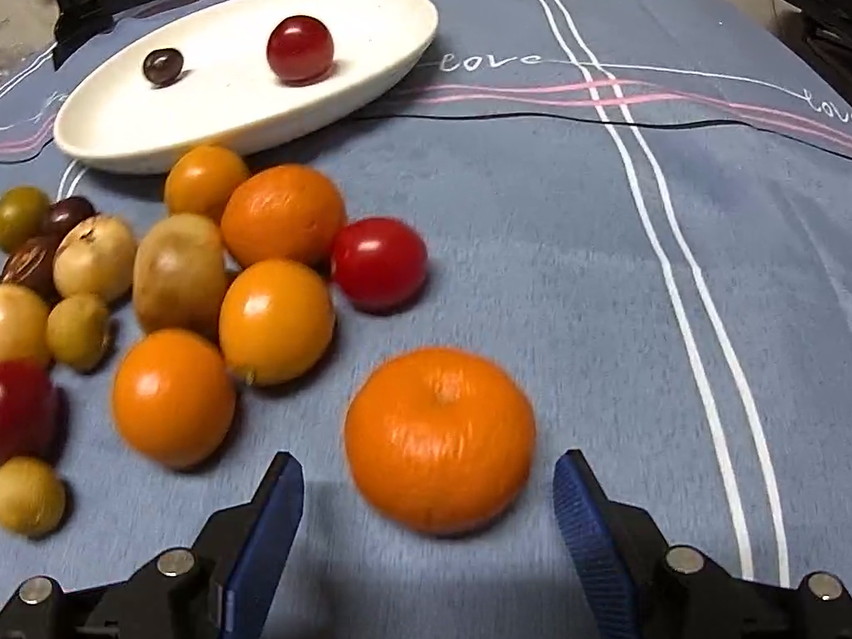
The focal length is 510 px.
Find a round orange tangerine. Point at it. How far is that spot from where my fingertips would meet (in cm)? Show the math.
Where the fingertips would meet: pixel (436, 472), depth ≈ 12.9 cm
Round orange tangerine: pixel (440, 438), depth ≈ 10.5 cm
Forward = object depth - fingertip depth = 10.5 - 12.9 = -2.4 cm
Right of the fingertips ≈ 0.1 cm
Down from the fingertips ≈ -1.4 cm
Distance = √(forward² + right² + down²) = √((-2.4)² + 0.1² + (-1.4)²) = 2.8 cm
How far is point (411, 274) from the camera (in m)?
0.162
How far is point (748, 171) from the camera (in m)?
0.205
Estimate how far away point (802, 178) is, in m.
0.201
